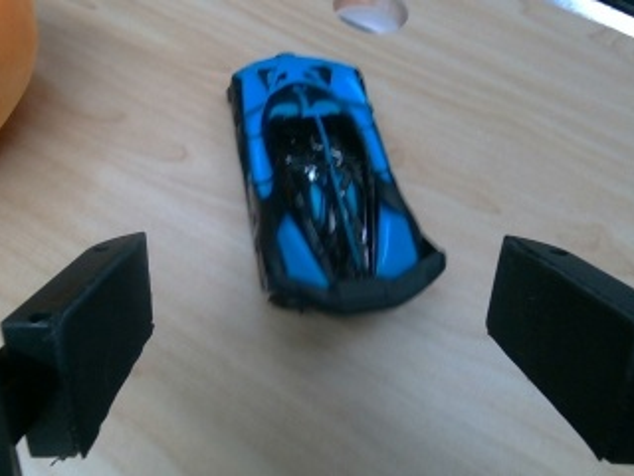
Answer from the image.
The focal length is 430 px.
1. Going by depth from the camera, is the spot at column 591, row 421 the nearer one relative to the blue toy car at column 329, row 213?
Yes
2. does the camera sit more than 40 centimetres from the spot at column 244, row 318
No
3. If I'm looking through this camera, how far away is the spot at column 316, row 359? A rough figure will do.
About 17 centimetres
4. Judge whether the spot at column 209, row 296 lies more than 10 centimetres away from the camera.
Yes
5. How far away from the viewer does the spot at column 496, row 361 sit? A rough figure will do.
About 18 centimetres
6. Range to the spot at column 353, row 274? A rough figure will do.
About 16 centimetres
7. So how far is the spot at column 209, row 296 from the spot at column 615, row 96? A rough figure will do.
About 27 centimetres
